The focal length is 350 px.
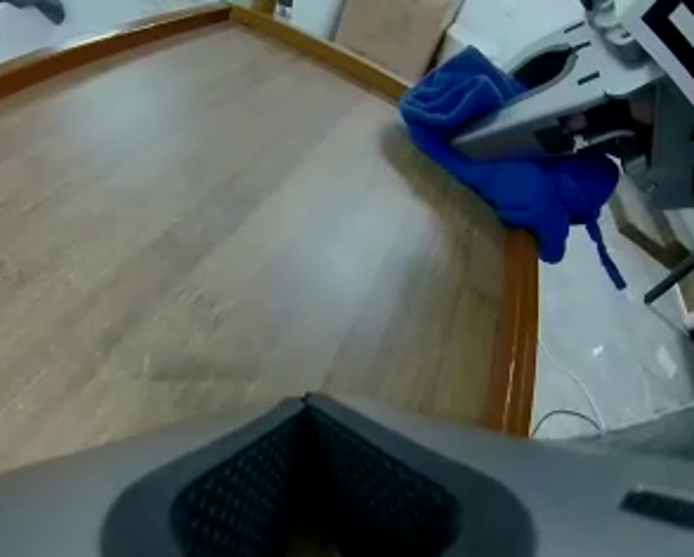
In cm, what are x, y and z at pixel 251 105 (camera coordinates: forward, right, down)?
(19.8, -5.8, -10.7)

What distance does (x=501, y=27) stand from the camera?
204.8cm

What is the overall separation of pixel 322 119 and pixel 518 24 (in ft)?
9.383

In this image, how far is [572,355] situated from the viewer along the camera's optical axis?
1338 millimetres

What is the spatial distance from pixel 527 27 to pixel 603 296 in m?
1.944

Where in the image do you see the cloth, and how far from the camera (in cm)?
(522, 187), 21.1 cm

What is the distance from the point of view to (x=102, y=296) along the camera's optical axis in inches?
4.34

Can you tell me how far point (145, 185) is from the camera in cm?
14.0

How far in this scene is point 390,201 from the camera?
0.648 ft

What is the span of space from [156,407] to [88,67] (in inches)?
8.11

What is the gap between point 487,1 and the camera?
1.963 meters

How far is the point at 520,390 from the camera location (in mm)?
149

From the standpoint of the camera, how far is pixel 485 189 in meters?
0.227

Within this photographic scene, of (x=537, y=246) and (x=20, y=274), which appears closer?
(x=20, y=274)

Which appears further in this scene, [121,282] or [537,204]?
[537,204]

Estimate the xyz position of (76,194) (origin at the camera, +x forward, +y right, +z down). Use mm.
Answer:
(123, -114, -33)

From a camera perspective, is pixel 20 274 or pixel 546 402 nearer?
pixel 20 274

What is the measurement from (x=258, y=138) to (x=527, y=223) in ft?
0.574
